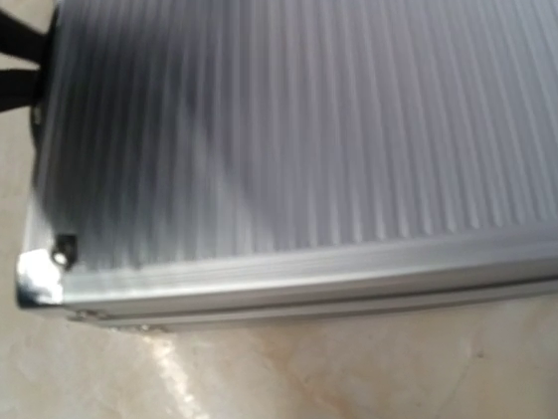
Along the viewing direction, how far away is the table at x=366, y=378 (cm)? Leave out the unit.

15.5

Which lies at a shorter distance from the camera: point x=476, y=327 or the shiny corner cap at x=40, y=277?

shiny corner cap at x=40, y=277

How far away does point x=502, y=197 sit from the point where this was shot (cm)? Leave out the unit.

10.0

